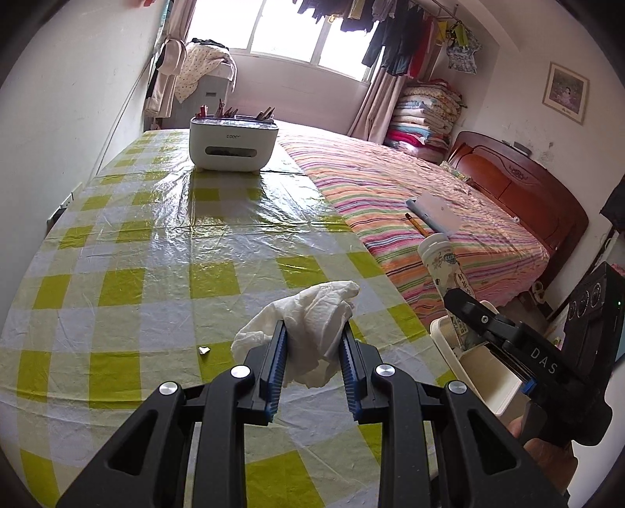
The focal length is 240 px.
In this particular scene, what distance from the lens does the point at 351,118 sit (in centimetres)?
258.0

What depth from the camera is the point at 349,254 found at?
0.374 meters

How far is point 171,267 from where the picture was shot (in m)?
0.254

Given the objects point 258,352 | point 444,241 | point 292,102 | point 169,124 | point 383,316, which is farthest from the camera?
point 292,102

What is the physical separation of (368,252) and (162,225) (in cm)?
33.0

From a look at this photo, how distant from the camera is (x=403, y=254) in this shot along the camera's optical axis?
43.0 centimetres

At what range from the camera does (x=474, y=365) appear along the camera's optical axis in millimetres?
379

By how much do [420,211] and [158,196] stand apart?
59.9cm

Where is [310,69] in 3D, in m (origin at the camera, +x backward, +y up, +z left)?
(-2.032, 2.199, 0.019)

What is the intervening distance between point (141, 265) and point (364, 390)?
0.285m

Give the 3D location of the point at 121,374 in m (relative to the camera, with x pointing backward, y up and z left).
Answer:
(-0.143, -0.094, 0.166)

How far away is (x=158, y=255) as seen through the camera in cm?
26.1

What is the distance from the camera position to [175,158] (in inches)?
20.47

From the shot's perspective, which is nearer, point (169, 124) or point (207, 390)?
point (207, 390)

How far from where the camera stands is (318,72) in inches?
82.00

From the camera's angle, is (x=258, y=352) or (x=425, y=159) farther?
(x=425, y=159)

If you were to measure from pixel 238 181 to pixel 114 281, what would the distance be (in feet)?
1.128

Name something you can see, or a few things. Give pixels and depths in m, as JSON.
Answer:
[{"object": "yellow-checked tablecloth", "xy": [156, 250], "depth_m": 0.266}, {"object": "cream trash bin", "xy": [488, 375], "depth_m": 0.345}, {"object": "white organiser box", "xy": [233, 143], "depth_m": 0.440}, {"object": "striped bed", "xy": [365, 195], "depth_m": 0.584}, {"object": "tiny scrap", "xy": [203, 351], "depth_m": 0.191}, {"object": "bottle", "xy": [445, 266], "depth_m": 0.175}]
